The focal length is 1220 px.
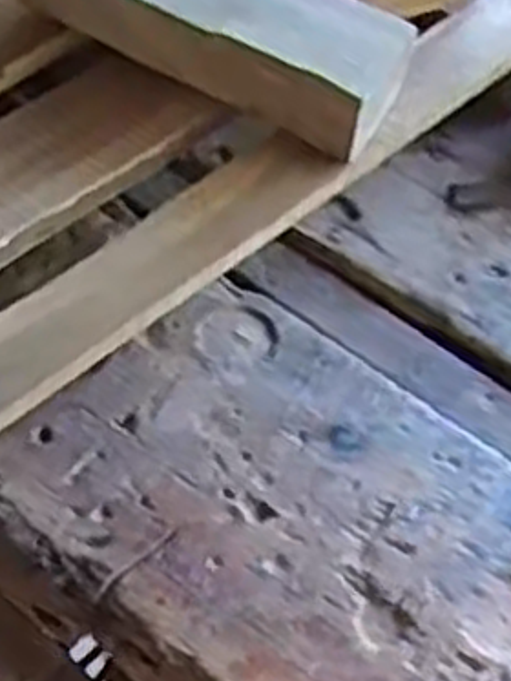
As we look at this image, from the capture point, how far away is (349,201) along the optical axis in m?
0.589

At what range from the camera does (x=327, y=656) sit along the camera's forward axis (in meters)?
0.445

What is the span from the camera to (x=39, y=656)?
463mm

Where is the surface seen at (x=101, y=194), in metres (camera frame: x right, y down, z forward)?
(-0.068, -0.064, 0.535)

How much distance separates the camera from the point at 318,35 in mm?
534

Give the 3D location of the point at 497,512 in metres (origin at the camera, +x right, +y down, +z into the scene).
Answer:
(0.093, 0.067, 0.491)

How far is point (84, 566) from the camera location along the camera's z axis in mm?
462

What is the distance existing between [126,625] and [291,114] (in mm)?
227

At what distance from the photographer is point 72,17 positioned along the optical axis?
0.560m

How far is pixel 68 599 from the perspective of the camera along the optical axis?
459mm

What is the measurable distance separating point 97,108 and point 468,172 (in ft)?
0.599

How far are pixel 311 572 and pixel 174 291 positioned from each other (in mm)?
125

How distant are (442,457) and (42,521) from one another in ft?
0.536

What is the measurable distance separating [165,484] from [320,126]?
6.50 inches

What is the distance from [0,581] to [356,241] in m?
0.228

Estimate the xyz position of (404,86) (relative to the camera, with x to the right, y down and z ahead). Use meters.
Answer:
(0.067, -0.116, 0.572)

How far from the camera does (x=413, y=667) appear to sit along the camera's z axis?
445 millimetres

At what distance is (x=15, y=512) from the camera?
475 mm
